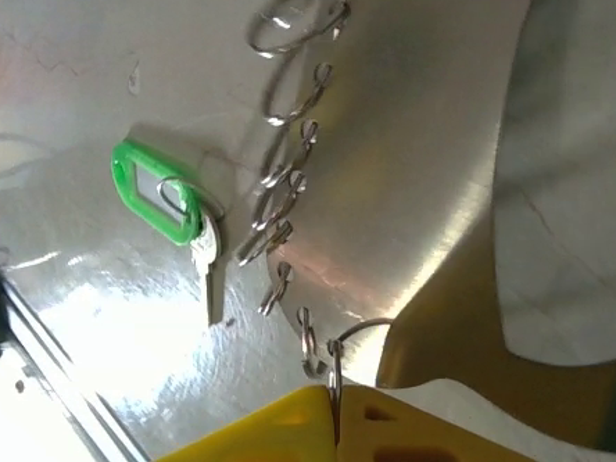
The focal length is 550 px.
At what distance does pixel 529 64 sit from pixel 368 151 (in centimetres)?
3.5

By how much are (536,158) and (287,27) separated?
0.187 ft

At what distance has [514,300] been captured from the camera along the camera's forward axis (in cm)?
9.3

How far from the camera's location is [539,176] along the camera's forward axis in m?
0.083

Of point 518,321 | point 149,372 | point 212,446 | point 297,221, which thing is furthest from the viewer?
point 149,372

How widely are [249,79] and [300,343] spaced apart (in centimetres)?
6.6

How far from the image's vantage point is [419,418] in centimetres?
7.8

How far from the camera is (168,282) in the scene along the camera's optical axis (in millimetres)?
181

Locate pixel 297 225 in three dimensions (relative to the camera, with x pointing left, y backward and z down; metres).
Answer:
(0.002, -0.126, -0.001)

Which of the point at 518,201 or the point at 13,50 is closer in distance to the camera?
the point at 518,201

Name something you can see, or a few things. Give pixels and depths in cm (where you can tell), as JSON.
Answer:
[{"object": "key", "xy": [207, 261], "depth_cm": 15.7}, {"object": "ring", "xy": [333, 365]}]

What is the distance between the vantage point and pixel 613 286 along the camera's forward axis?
0.080 m

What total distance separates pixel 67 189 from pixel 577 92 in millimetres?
196

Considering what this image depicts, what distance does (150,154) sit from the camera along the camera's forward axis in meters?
0.164

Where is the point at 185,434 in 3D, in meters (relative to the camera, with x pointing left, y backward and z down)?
(0.046, -0.208, 0.077)

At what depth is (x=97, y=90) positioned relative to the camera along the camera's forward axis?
0.176 meters

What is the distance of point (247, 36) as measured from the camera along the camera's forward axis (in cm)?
12.0

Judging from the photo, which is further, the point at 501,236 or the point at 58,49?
the point at 58,49
